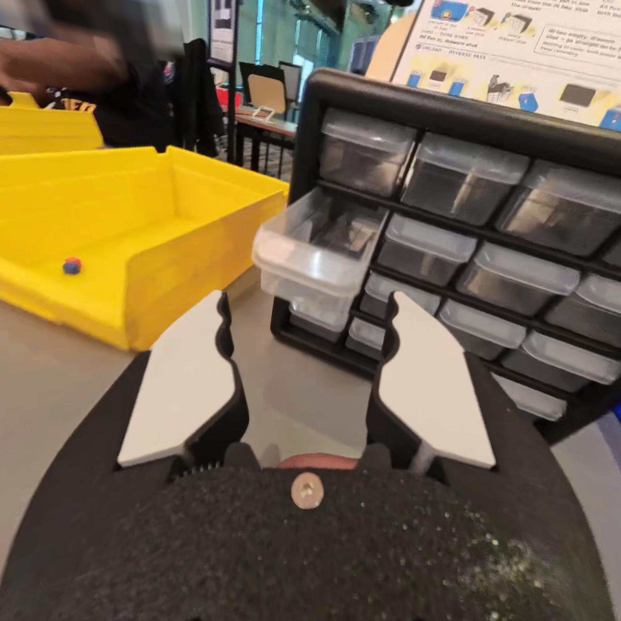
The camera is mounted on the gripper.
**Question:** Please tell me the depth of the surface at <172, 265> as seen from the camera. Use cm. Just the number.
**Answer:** 20

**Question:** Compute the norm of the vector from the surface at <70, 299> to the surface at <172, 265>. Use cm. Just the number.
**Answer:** 8

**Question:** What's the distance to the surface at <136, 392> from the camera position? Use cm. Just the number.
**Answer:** 7

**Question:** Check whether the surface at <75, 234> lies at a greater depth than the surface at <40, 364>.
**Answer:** yes

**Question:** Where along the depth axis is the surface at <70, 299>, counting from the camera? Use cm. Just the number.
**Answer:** 20

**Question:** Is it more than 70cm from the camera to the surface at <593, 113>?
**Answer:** no

